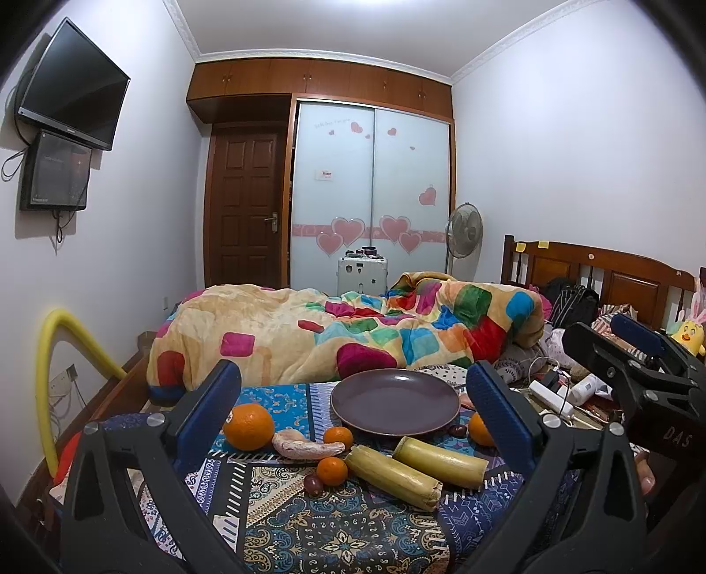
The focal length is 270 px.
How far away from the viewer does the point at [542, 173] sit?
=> approx. 1.33 meters
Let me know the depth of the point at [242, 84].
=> approx. 1.78 meters
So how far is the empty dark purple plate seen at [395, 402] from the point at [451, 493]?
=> approx. 0.20 meters
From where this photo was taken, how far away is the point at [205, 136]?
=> approx. 2.33 meters
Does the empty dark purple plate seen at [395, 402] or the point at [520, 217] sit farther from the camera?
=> the point at [520, 217]
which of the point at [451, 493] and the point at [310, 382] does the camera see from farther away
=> the point at [310, 382]
